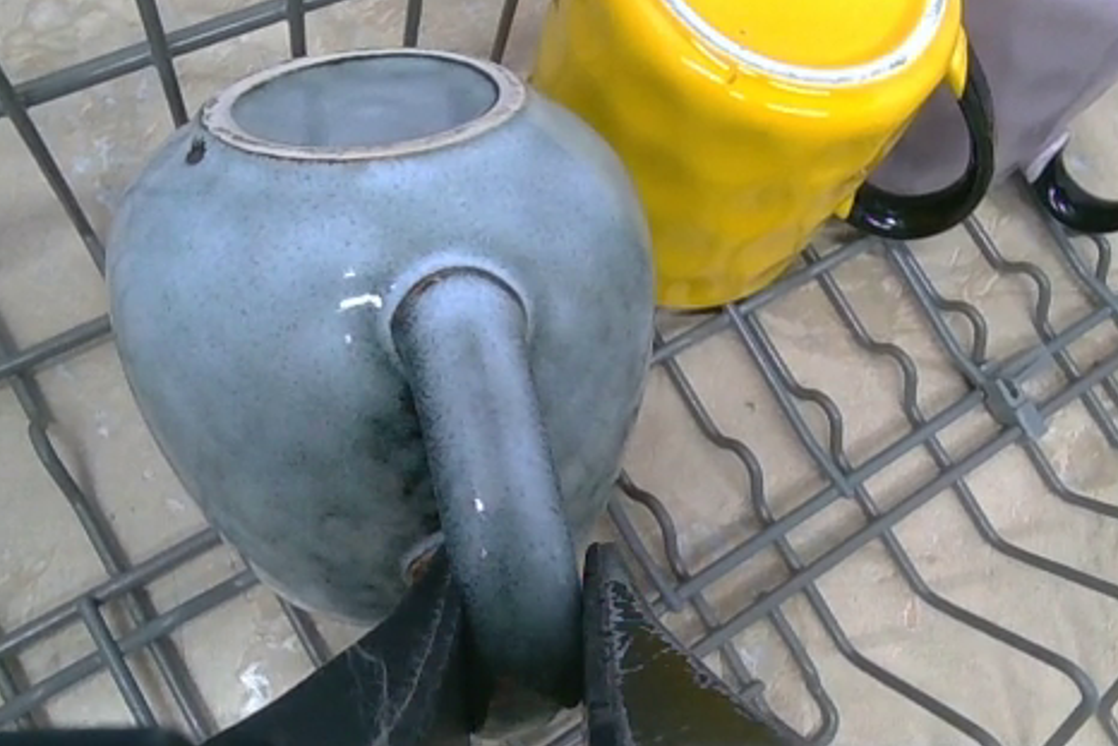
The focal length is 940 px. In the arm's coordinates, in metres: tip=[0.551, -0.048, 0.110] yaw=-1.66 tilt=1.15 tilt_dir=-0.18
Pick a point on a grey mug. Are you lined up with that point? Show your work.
Grey mug: pixel (289, 281)
Going straight down, the gripper lands at: (536, 565)
Error right in the picture ~ -0.041 m
Error up in the picture ~ 0.038 m
Picture right, in the arm's axes = (cos(yaw), sin(yaw)) = (cos(-1.66), sin(-1.66)) = (-0.089, -0.996)
Picture up, in the arm's axes = (-sin(yaw), cos(yaw)) = (0.996, -0.089)
Move = error right * picture right + error up * picture up = -0.041 * (-0.089, -0.996) + 0.038 * (0.996, -0.089) = (0.041, 0.037) m
Target = tip + move = (0.551, -0.048) + (0.041, 0.037) = (0.592, -0.011) m
Distance to move = sqrt(0.041**2 + 0.037**2) = 0.055 m
Lined up (within 0.02 m)? 0.055 >= 0.02, so no
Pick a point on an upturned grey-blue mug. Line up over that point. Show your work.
Upturned grey-blue mug: pixel (289, 353)
Going straight down, the gripper lands at: (536, 565)
Error right in the picture ~ -0.040 m
Error up in the picture ~ 0.028 m
Picture right, in the arm's axes = (cos(yaw), sin(yaw)) = (cos(-1.66), sin(-1.66)) = (-0.089, -0.996)
Picture up, in the arm's axes = (-sin(yaw), cos(yaw)) = (0.996, -0.089)
Move = error right * picture right + error up * picture up = -0.040 * (-0.089, -0.996) + 0.028 * (0.996, -0.089) = (0.031, 0.037) m
Target = tip + move = (0.551, -0.048) + (0.031, 0.037) = (0.582, -0.011) m
Distance to move = sqrt(0.031**2 + 0.037**2) = 0.048 m
Lined up to begin with (within 0.02 m)? 0.048 >= 0.02, so no
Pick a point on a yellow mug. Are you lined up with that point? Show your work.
Yellow mug: pixel (768, 44)
Going straight down, the gripper lands at: (536, 565)
Error right in the picture ~ 0.041 m
Error up in the picture ~ 0.100 m
Picture right, in the arm's axes = (cos(yaw), sin(yaw)) = (cos(-1.66), sin(-1.66)) = (-0.089, -0.996)
Picture up, in the arm's axes = (-sin(yaw), cos(yaw)) = (0.996, -0.089)
Move = error right * picture right + error up * picture up = 0.041 * (-0.089, -0.996) + 0.100 * (0.996, -0.089) = (0.096, -0.050) m
Target = tip + move = (0.551, -0.048) + (0.096, -0.050) = (0.647, -0.098) m
Distance to move = sqrt(0.096**2 + (-0.050)**2) = 0.108 m
Lined up (within 0.02 m)? 0.108 >= 0.02, so no
